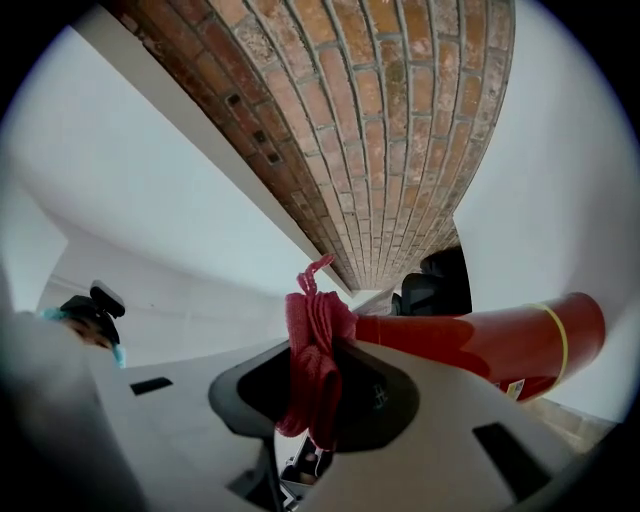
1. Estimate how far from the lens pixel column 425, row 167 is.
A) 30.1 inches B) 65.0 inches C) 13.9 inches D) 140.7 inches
C
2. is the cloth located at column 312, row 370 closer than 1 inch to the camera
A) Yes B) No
B
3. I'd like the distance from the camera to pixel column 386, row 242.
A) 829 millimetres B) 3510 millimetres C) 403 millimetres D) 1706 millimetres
A
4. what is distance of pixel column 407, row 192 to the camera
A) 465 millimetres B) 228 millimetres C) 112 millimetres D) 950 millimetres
A
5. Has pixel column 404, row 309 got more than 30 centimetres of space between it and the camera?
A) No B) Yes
B
